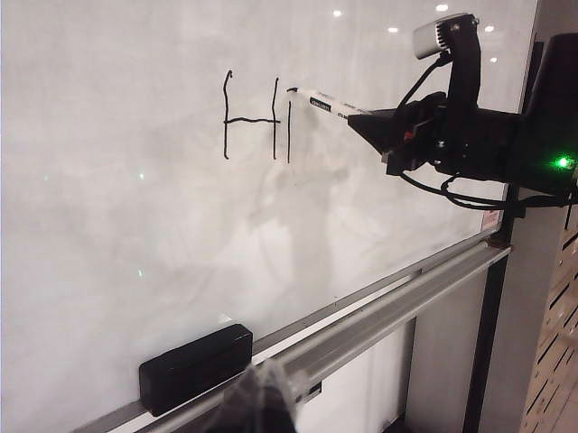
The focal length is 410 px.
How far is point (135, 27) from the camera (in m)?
0.324
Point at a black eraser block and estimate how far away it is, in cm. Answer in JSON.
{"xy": [179, 374], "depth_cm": 41.3}
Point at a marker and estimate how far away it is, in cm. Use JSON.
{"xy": [320, 99], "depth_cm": 44.6}
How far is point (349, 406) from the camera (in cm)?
135.7
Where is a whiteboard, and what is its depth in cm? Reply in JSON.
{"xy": [145, 239], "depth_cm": 37.7}
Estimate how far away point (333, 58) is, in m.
0.493
